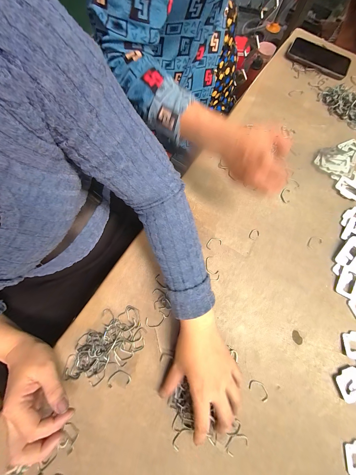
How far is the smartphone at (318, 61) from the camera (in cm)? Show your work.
Opposite edges: (289, 46), (347, 70)
Actual span across the line of sight ≈ 16.9 cm
Apparent span = √((347 - 289)² + (70 - 46)²) = 63 px
Focal length ≈ 200 px
Depth = focal length × actual span / apparent span = 200 × 16.9 / 63 = 53.7 cm
